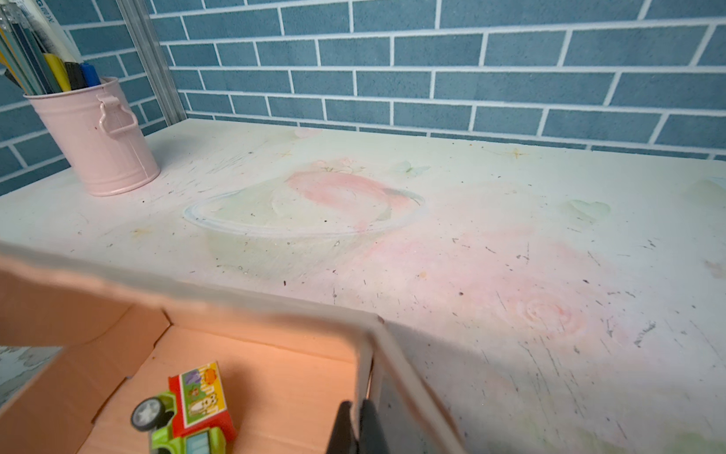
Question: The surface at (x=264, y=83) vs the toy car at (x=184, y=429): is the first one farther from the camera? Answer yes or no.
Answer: Yes

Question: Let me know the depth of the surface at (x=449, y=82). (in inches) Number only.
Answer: 17.8

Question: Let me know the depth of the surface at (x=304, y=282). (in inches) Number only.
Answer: 9.6

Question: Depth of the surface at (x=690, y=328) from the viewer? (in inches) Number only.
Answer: 7.8

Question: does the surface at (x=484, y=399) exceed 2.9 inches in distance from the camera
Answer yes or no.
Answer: Yes

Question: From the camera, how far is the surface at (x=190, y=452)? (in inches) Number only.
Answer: 5.1

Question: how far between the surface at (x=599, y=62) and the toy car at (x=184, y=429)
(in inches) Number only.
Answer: 20.5

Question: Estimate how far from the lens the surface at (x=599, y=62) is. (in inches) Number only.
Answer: 15.0

